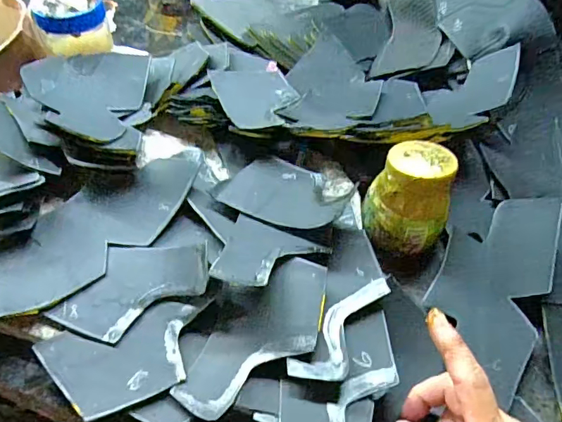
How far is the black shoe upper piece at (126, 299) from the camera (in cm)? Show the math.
Edges: (61, 324), (205, 243)
Physical size ≈ 12.3 cm
Apparent size = √((205 - 61)² + (324 - 243)²) = 165 px
Focal length ≈ 460 px
Depth = focal length × physical size / apparent size = 460 × 12.3 / 165 = 34.3 cm
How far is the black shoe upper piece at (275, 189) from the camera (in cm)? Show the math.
Edges: (232, 177), (341, 214)
Physical size ≈ 10.2 cm
Apparent size = √((341 - 232)² + (214 - 177)²) = 115 px
Depth = focal length × physical size / apparent size = 460 × 10.2 / 115 = 40.8 cm
